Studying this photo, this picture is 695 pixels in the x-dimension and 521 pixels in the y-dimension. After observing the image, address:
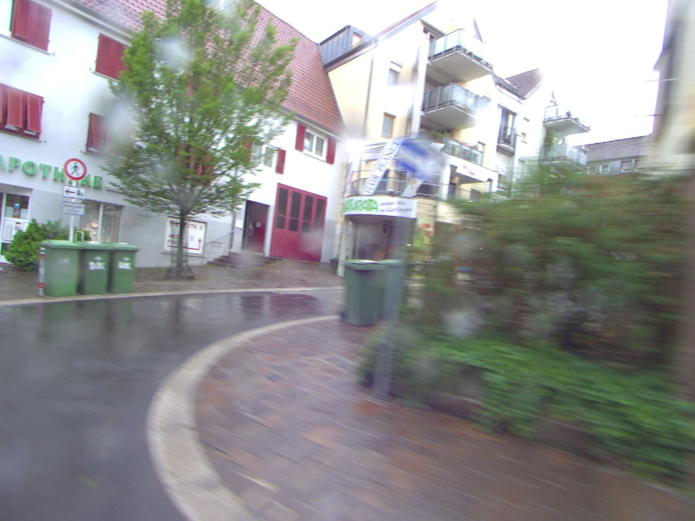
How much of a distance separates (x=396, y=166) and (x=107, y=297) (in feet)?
24.2

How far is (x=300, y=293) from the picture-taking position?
1181 cm

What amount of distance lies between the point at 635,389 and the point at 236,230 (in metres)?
17.2

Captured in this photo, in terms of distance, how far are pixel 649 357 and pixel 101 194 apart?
1577cm

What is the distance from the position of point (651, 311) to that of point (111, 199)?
51.2 ft

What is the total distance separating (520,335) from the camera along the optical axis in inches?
176

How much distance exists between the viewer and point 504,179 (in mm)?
5465

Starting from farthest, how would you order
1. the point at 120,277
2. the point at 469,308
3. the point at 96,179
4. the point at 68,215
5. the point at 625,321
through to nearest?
the point at 96,179
the point at 68,215
the point at 120,277
the point at 469,308
the point at 625,321

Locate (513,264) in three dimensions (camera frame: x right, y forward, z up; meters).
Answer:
(1.74, 4.51, -0.04)

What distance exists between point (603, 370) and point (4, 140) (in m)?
15.7

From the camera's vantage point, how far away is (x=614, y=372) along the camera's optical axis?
3.71 metres

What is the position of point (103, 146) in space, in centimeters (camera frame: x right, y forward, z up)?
(-815, 1437, 366)

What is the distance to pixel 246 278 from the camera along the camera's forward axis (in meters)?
14.5

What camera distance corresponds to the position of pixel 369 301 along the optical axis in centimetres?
721

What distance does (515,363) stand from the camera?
154 inches

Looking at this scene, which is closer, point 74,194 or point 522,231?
point 522,231

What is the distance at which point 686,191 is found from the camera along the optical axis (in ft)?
13.2

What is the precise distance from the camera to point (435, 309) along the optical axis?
4.95 metres

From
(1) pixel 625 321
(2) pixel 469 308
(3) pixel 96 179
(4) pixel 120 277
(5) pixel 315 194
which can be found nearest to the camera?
(1) pixel 625 321

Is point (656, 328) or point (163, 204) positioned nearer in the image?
point (656, 328)

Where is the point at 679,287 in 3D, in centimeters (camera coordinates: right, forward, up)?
(301, 390, -24)

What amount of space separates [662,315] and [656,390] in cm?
75

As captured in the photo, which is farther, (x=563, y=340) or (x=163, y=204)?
(x=163, y=204)
